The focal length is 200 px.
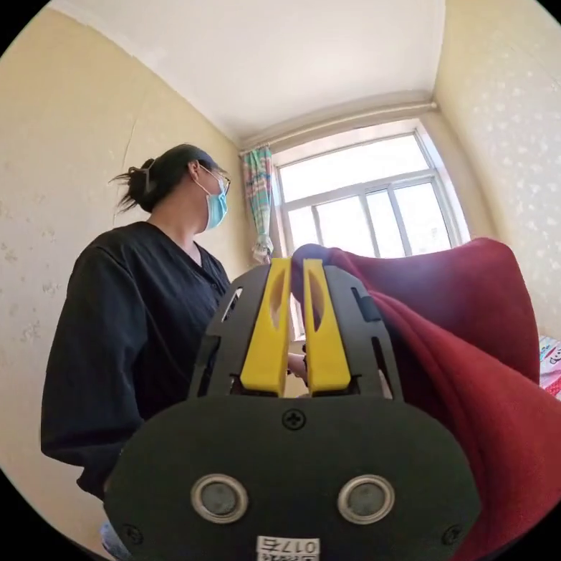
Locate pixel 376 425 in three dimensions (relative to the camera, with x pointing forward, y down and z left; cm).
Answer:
(4.3, 4.0, -2.5)

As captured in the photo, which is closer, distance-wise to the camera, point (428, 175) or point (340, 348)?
point (340, 348)

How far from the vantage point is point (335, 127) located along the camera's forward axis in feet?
5.140

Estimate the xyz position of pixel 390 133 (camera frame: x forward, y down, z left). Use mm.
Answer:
(1545, -1527, -1140)

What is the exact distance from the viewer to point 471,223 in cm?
112.9

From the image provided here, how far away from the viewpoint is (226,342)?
0.074 m

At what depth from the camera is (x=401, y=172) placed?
1565mm

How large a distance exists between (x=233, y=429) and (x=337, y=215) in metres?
1.953

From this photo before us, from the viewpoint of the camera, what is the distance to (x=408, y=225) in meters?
1.548

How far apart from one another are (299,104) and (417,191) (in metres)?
1.439

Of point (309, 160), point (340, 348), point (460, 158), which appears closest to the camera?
point (340, 348)

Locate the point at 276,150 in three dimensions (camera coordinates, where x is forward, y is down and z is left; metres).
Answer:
(1.825, -1.357, 0.054)

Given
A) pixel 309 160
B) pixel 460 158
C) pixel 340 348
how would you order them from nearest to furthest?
pixel 340 348 → pixel 460 158 → pixel 309 160

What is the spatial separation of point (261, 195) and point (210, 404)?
195.0cm

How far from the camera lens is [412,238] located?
1531 millimetres

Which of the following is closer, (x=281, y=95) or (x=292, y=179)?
(x=281, y=95)

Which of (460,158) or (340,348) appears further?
(460,158)

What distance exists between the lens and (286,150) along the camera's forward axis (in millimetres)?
1810

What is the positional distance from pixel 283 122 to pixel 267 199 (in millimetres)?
914

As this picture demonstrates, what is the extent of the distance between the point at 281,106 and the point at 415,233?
5.810 feet

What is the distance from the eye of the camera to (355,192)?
5.607 feet

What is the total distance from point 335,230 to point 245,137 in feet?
4.840

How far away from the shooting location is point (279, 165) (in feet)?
6.826
